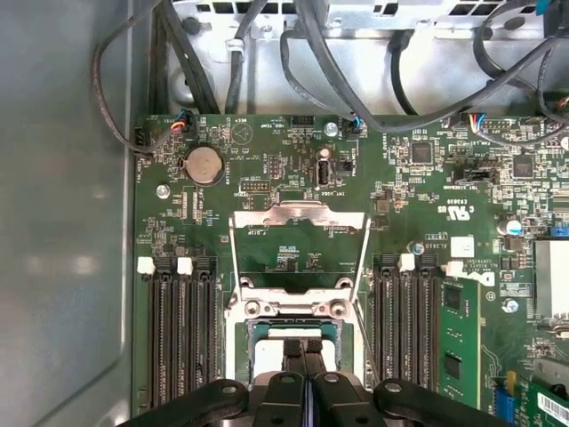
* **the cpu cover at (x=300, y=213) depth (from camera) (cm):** 19
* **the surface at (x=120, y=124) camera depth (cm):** 19
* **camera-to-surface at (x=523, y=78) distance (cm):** 20
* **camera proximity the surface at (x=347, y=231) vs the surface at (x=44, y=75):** surface at (x=44, y=75)
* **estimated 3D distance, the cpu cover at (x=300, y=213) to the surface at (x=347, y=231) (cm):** 3
